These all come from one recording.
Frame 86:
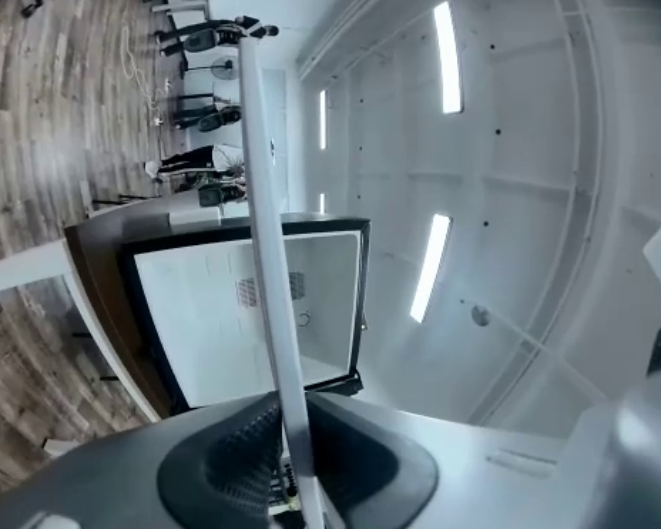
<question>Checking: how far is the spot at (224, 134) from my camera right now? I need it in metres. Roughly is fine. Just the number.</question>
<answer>3.5</answer>
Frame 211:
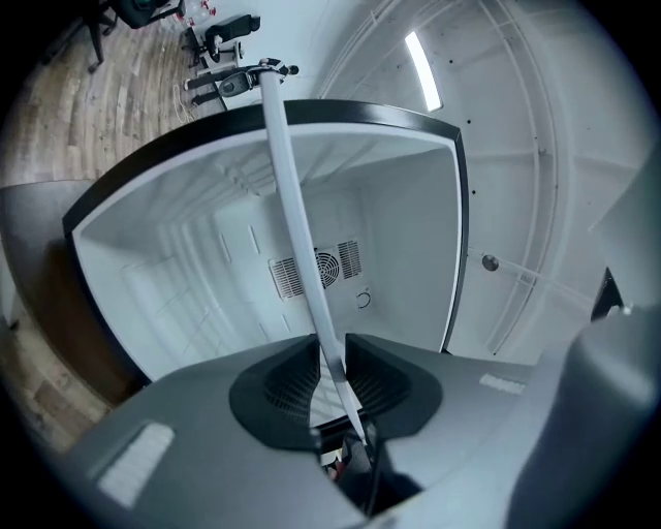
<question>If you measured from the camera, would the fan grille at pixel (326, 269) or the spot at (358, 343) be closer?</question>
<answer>spot at (358, 343)</answer>
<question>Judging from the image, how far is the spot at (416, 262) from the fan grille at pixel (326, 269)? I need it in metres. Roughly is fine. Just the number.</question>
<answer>0.2</answer>
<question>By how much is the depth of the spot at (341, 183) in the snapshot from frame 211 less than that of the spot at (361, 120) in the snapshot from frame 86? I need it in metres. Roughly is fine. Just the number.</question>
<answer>3.2</answer>
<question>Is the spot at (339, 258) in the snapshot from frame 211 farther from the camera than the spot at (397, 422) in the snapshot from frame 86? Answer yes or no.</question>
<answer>yes</answer>
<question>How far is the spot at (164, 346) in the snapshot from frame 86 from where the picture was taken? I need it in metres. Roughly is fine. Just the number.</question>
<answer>0.3</answer>
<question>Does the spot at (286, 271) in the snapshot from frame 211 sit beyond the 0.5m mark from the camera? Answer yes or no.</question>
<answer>no</answer>
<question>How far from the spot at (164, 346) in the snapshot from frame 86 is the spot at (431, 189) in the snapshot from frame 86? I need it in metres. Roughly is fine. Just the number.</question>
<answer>3.0</answer>
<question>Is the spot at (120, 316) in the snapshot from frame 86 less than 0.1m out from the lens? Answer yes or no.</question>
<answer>no</answer>
